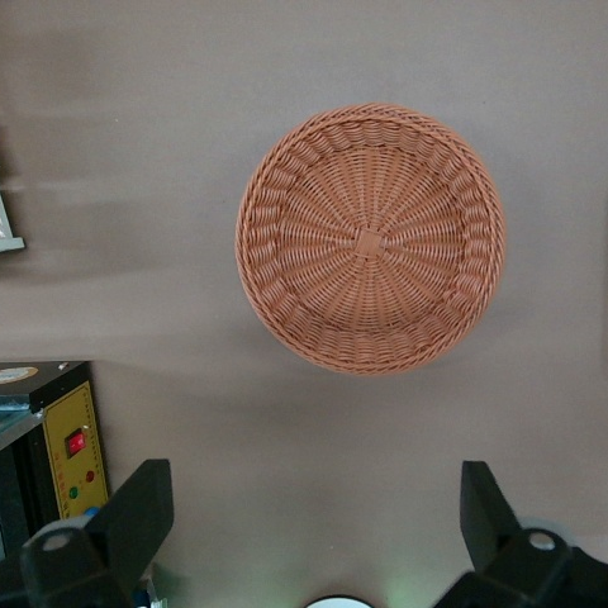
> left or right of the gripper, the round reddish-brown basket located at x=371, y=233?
right
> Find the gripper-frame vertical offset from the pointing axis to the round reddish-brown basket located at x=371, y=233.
2.8 in up
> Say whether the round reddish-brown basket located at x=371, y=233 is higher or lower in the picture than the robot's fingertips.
higher
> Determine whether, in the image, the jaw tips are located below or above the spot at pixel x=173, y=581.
above
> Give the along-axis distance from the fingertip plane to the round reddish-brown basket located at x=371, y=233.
16.9 in
